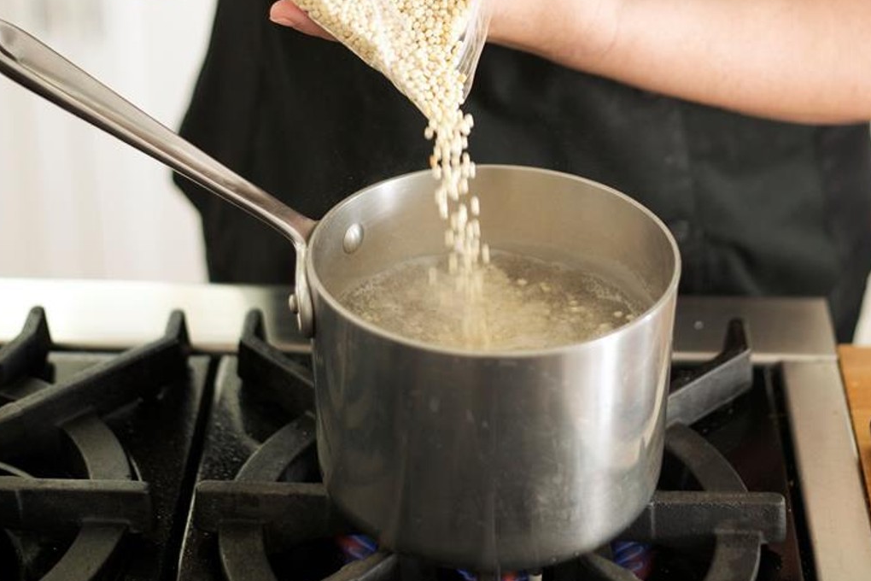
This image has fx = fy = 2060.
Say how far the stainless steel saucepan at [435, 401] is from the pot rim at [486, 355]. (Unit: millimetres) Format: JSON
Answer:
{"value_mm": 34}
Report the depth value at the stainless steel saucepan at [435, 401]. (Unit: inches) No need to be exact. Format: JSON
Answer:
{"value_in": 34}
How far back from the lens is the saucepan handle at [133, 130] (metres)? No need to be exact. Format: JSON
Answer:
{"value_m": 0.94}
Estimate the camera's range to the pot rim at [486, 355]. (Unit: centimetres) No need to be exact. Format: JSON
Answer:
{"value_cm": 85}
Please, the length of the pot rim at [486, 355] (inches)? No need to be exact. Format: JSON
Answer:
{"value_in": 6}
